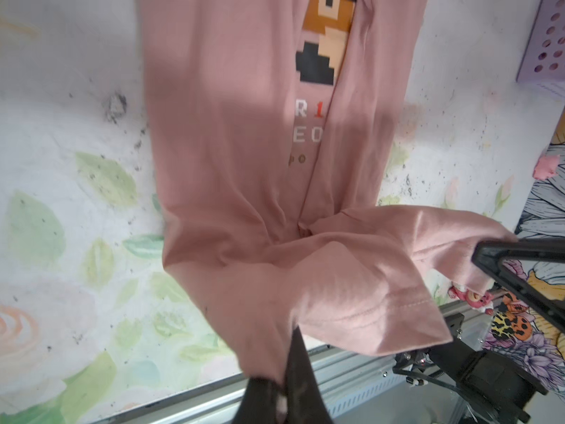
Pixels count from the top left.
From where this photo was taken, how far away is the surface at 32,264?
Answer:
15.7 centimeters
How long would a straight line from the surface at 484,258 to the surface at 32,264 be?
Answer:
30.9 centimeters
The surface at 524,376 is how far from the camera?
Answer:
36.3 centimeters
